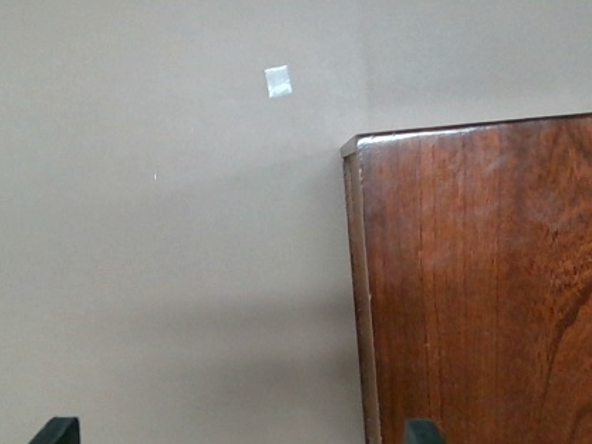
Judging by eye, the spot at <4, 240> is 0.60 metres from the camera.
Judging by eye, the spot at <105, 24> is 0.57 metres from the camera.
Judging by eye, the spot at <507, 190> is 0.38 metres from the camera.
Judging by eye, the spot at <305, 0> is 0.57 metres from the camera.
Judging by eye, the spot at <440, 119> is 0.58 metres from the camera.
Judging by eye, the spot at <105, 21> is 0.57 metres from the camera.
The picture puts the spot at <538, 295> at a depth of 0.38 metres.
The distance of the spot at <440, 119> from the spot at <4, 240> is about 0.49 metres.
